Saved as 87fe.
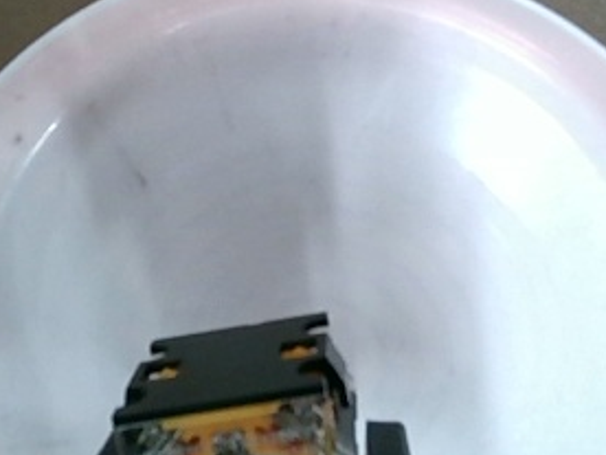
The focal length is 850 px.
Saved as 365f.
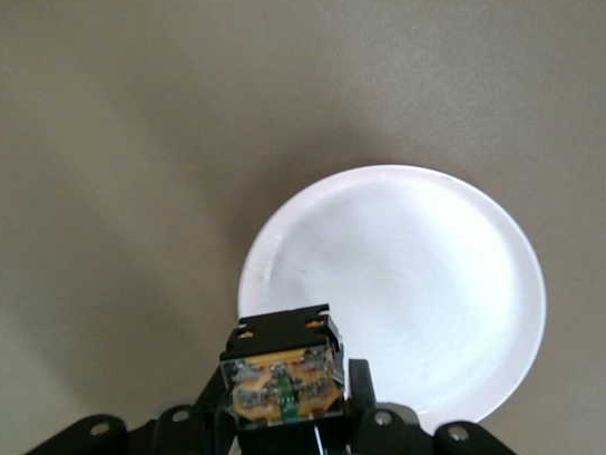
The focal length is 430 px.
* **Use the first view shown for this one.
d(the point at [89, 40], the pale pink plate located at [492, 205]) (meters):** 0.09
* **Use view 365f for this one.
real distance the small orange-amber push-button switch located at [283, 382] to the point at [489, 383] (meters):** 0.19
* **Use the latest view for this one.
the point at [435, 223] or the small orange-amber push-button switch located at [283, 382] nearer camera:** small orange-amber push-button switch located at [283, 382]
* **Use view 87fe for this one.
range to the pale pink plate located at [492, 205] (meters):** 0.18
